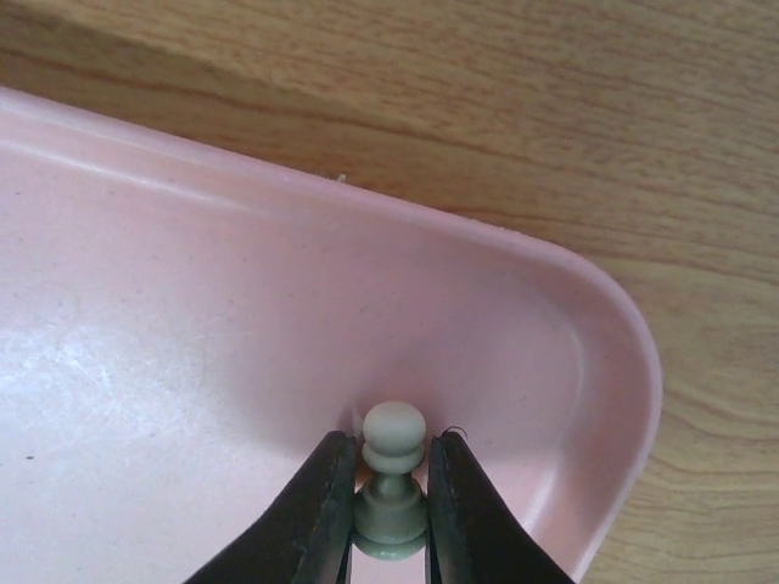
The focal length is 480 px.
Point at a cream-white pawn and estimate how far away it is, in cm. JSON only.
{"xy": [391, 507], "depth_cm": 8.6}
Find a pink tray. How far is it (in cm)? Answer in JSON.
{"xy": [212, 307], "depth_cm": 8.5}
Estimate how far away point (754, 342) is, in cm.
9.8
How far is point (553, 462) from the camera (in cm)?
10.1
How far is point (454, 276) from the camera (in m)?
0.09
